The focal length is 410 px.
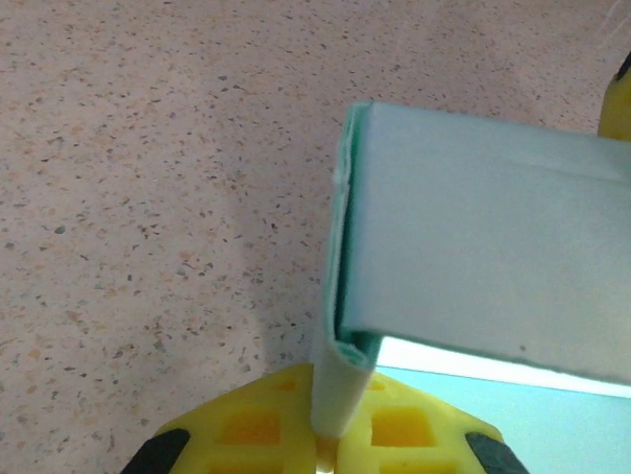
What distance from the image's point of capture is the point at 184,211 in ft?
0.527

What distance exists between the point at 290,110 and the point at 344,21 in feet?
0.339

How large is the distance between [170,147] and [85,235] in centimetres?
5.3

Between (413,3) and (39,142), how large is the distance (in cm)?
27.1

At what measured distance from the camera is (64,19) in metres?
0.206

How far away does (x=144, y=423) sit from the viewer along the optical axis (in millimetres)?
119

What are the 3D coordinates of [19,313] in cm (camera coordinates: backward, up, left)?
(-12.7, -2.4, 9.3)

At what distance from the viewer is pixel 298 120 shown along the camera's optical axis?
0.669 feet

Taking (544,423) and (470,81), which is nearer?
(544,423)

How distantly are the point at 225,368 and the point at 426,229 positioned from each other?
104mm

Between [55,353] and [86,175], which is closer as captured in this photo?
[55,353]

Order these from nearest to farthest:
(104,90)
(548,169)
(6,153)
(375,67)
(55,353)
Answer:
(548,169)
(55,353)
(6,153)
(104,90)
(375,67)

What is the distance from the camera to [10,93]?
17.3cm

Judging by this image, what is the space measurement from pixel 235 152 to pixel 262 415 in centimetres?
13.5

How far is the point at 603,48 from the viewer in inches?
13.41

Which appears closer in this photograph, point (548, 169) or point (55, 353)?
point (548, 169)

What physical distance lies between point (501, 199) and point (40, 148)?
0.576 feet

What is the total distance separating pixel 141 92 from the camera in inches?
7.50

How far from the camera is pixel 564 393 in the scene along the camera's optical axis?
0.460 ft

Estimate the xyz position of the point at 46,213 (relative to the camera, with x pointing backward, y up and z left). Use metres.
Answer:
(-0.147, 0.008, 0.098)

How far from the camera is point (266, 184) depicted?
0.177 meters

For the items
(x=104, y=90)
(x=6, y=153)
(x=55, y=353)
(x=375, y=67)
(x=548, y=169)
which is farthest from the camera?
(x=375, y=67)

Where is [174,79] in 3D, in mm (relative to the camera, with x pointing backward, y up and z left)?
(-200, 77, 69)
